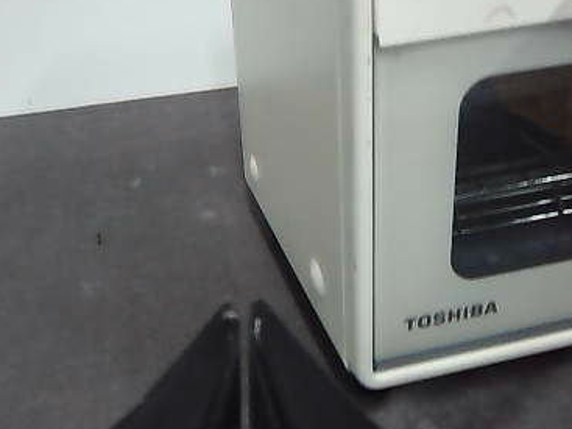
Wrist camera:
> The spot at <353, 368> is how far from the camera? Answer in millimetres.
approx. 305 millimetres
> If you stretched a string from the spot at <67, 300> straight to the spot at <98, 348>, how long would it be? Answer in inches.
approx. 2.1 inches
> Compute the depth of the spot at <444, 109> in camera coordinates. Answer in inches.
approx. 9.9 inches
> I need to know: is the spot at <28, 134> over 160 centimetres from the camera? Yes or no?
no
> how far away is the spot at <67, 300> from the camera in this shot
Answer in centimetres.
approx. 41.6 centimetres
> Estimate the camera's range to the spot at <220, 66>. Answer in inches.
approx. 28.0 inches
